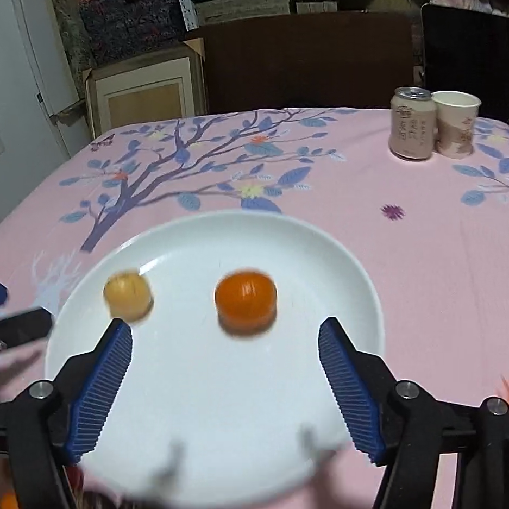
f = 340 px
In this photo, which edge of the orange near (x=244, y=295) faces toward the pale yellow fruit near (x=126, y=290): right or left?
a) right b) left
b
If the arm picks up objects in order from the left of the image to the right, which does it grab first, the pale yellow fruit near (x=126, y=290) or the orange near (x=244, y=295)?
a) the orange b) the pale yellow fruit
b
